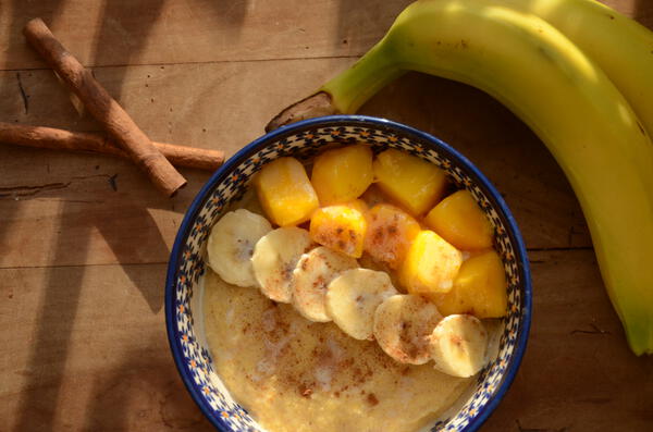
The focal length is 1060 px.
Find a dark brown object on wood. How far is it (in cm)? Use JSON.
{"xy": [103, 108], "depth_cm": 44.8}
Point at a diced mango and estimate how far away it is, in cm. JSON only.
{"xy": [409, 180], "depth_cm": 42.6}
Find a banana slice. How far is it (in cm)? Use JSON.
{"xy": [236, 246], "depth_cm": 43.1}
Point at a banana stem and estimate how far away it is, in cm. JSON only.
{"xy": [362, 79], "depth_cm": 43.4}
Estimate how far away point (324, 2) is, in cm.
45.9
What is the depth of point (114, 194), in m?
0.459
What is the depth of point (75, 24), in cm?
46.6
